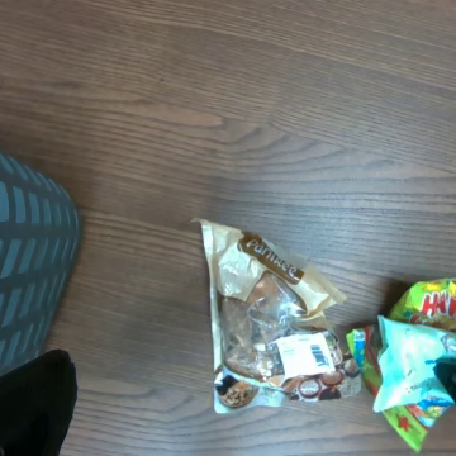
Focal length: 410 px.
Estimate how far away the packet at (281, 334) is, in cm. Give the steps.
True size ≈ 15.2 cm
Edge pixels: (275, 246), (287, 399)
Size in pixels = √((287 − 275)² + (399 − 246)²) = 153 px
Distance from the camera = focal length × true size / size in pixels = 410 × 15.2 / 153 = 40.7 cm
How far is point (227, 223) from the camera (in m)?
0.425
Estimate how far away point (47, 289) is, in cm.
34.9
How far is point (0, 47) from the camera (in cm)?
40.6
